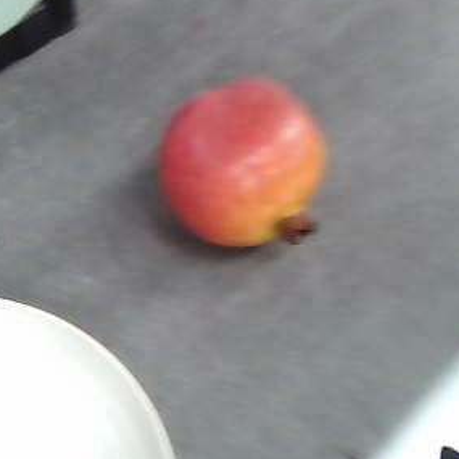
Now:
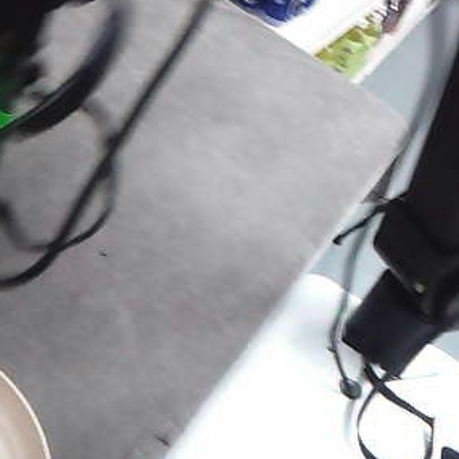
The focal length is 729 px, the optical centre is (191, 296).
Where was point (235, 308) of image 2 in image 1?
out of view
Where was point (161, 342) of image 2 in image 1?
[367, 308]
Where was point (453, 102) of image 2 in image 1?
out of view
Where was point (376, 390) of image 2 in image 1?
out of view
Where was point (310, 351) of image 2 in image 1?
out of view
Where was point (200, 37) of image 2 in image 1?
out of view
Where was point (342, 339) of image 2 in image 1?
out of view
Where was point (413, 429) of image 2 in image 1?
out of view
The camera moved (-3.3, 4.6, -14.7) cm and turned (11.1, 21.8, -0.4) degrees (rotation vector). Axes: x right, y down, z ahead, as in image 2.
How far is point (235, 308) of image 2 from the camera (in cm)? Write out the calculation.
Match in image 1: out of view, so can't triangulate
Estimated depth ≈ 56.5 cm
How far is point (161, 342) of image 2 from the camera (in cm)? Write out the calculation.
Match in image 1: (367, 308)
Lens distortion: small
Without the rotation = (367, 308) rotated by (-11.1, -21.8, 0.4) degrees = (85, 452)
Shift in y = 452 − 342 = 110 px
Pixels from centre = 452 − 296 = 156 px
Depth = (focal length × move down − pixels from centre × move ahead) ÷ shift = (729 × 4.6 − 156 × (-14.7)) ÷ 110 = (3353.4 − (-2293.2)) ÷ 110 = 5646.6 ÷ 110 = 51.3 cm
